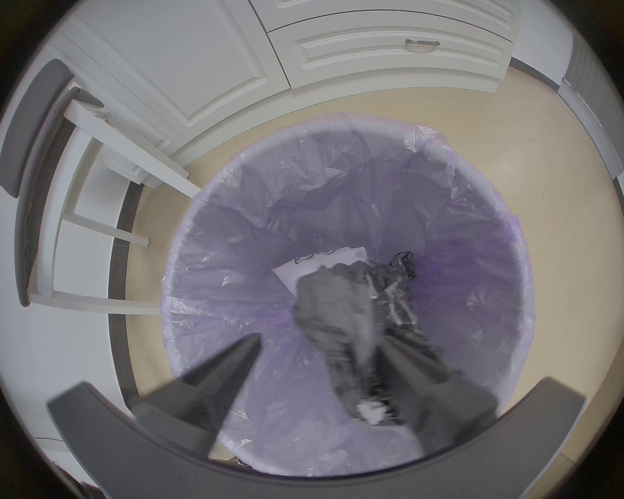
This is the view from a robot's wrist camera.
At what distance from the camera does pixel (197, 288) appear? Approx. 11.9 centimetres.
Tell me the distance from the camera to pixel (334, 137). Approx. 9.4 centimetres.
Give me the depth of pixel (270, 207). Approx. 13.3 centimetres.
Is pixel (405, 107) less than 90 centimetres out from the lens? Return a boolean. True
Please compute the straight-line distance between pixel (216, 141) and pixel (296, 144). Approx. 62.8 centimetres.
